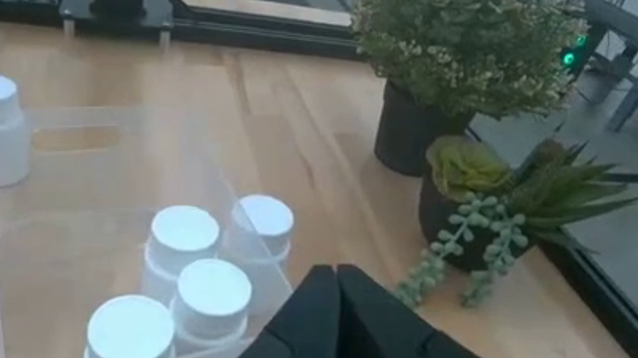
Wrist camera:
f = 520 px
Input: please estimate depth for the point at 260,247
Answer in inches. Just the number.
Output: 10.7
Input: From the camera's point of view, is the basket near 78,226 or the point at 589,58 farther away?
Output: point at 589,58
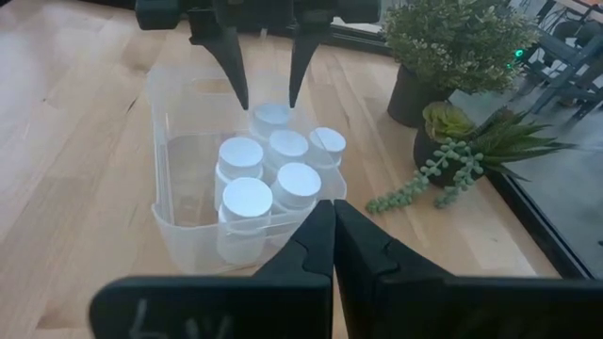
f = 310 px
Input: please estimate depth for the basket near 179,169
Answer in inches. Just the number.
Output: 12.5
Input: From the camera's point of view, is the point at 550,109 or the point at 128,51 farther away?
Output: point at 550,109
